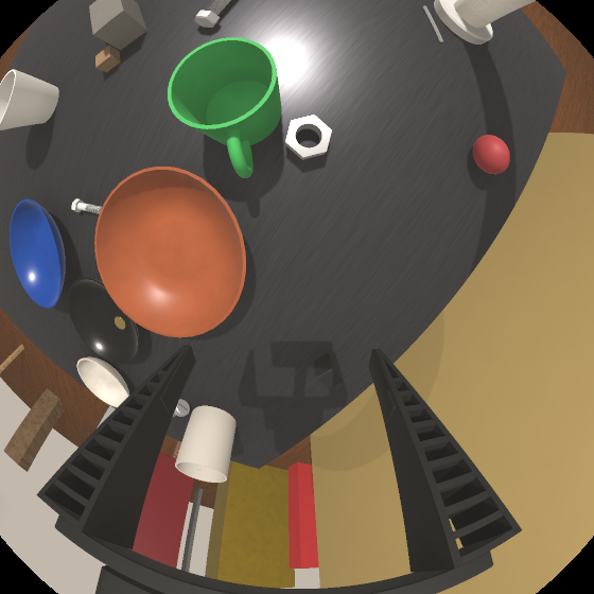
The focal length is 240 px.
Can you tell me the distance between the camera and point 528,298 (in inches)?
11.29

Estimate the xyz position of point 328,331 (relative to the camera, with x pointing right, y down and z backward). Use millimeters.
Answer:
(40, 44, -297)

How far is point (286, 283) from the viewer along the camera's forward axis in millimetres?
266

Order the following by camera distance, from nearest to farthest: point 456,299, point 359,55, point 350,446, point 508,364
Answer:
point 359,55, point 508,364, point 456,299, point 350,446

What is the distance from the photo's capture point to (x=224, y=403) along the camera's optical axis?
1.180 feet

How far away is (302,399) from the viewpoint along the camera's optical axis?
1.164 ft

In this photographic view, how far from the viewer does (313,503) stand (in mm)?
1381

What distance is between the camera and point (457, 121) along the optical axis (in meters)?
0.177

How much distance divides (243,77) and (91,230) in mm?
263

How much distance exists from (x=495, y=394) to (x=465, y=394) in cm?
6.5

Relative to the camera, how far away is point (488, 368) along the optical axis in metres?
0.315

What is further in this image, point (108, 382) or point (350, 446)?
point (350, 446)

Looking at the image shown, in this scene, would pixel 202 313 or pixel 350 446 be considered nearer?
pixel 202 313

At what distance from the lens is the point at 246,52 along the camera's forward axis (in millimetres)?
108

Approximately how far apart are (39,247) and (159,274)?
0.269 m

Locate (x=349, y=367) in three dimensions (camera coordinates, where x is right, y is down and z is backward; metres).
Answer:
(0.076, 0.102, -0.326)

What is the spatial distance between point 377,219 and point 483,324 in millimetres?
343
